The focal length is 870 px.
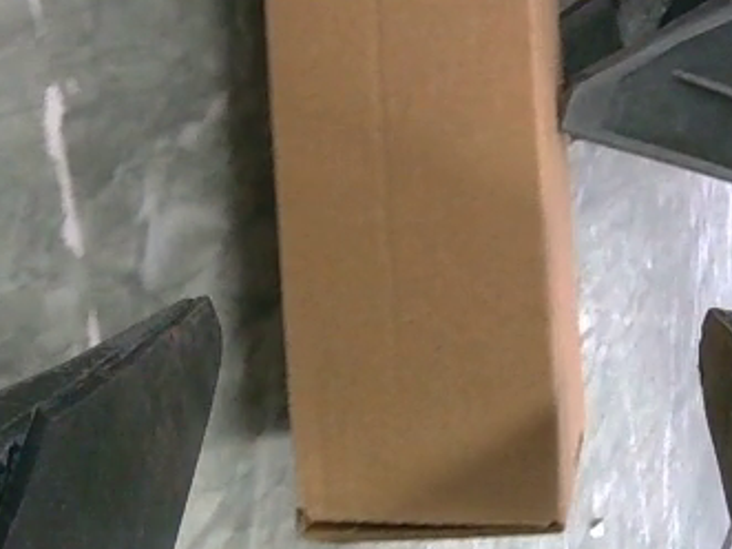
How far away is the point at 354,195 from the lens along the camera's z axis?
16.5cm

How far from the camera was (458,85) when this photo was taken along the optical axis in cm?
16.0

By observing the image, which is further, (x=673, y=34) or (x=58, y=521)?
(x=673, y=34)

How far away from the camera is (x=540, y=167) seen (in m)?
0.16

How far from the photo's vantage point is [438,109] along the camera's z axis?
0.528ft

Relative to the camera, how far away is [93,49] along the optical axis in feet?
0.55

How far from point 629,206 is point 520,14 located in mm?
289

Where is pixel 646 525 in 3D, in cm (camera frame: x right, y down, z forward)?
(14.1, 12.7, 43.1)

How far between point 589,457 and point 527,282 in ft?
0.77

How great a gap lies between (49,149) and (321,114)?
4.9 centimetres

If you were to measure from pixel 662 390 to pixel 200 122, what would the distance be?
349mm

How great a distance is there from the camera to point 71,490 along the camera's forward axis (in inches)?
3.79

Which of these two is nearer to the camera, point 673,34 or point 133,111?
point 133,111

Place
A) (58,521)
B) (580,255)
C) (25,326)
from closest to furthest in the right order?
1. (58,521)
2. (25,326)
3. (580,255)

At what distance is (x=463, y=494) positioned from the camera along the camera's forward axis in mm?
159

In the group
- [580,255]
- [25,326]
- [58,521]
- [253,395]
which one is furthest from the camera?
[580,255]

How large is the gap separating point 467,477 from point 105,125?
9.5 cm

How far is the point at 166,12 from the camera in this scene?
0.18 meters

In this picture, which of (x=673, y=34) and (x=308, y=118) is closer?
(x=308, y=118)

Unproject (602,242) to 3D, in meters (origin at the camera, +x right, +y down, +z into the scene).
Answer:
(0.109, -0.015, 0.390)

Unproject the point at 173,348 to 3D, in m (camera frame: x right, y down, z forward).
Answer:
(-0.027, 0.010, 0.129)

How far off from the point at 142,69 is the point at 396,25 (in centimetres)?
5.3

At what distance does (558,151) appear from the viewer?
19.8cm
